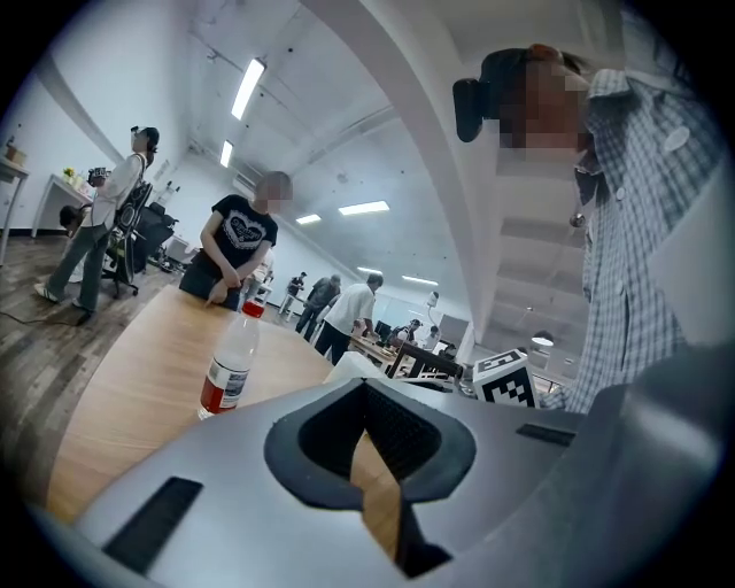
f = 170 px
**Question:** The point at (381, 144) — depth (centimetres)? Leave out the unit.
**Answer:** 218.1

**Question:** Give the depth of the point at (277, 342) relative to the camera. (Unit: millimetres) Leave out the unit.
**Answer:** 724

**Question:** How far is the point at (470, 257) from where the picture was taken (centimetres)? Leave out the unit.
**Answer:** 167.1

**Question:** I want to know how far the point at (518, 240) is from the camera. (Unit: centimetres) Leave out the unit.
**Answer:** 253.3

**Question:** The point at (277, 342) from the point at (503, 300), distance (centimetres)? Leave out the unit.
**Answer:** 559.7

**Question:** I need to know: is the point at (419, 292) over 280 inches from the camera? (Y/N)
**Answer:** N

